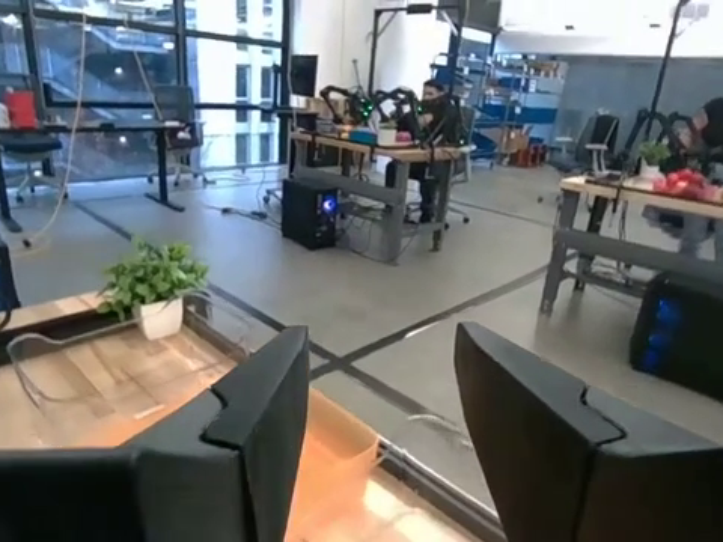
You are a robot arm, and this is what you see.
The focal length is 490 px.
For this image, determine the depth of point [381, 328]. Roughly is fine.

275 cm.

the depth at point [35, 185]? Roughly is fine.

423 cm.

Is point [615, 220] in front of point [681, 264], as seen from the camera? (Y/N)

N.

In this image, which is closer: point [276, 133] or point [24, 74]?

Point [24, 74].

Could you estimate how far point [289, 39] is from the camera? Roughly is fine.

474 cm.

